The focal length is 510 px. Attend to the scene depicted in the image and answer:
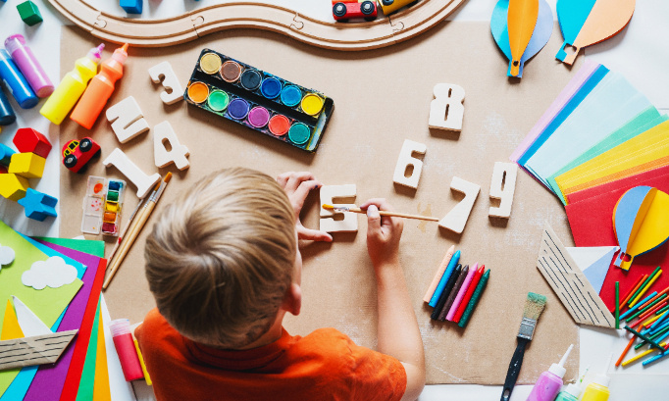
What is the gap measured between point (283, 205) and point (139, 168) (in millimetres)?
587

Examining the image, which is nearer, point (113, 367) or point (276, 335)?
point (276, 335)

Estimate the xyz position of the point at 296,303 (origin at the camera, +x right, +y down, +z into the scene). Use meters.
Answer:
(-0.06, 0.15, 0.74)

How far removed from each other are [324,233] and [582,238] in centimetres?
54

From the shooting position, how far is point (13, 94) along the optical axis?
1177 mm

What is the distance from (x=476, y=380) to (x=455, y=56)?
70 centimetres

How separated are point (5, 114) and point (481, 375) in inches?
47.2

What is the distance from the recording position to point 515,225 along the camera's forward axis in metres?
1.08

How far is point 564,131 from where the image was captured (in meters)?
1.08

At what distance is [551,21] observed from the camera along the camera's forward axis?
1104 millimetres

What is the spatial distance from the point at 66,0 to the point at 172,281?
90 centimetres

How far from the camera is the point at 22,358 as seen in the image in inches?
43.2

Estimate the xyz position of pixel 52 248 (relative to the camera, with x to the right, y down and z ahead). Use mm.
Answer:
(-638, 109, 1144)

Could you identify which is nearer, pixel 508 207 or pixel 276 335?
pixel 276 335

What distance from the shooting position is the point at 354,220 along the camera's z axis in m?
1.08

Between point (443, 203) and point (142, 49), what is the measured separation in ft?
2.55

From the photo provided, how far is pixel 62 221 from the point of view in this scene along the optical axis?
1.16 metres

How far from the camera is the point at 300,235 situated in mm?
1072

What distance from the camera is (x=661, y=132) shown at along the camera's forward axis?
3.48 ft

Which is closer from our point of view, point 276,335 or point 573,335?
point 276,335

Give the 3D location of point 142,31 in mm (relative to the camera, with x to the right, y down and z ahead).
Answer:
(-443, -390, 1169)
